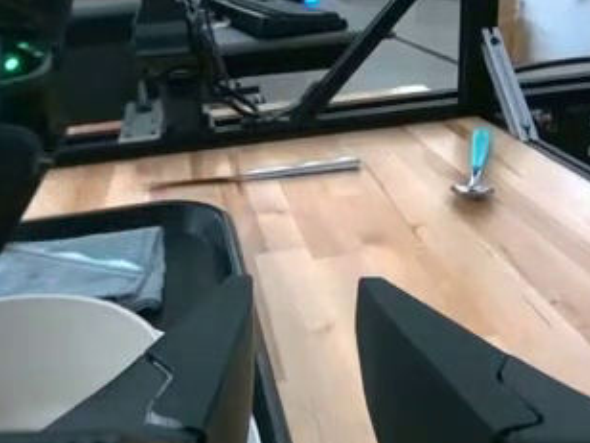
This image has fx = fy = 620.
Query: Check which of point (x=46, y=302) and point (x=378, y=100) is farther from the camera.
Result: point (x=378, y=100)
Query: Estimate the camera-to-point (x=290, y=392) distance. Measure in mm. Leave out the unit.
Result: 362
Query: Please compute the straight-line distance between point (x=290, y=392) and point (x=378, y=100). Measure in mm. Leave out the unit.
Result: 516
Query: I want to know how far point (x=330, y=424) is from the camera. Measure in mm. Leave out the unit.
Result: 339
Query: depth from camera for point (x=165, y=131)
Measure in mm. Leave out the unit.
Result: 728
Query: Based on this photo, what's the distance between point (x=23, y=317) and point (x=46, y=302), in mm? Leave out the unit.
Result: 16
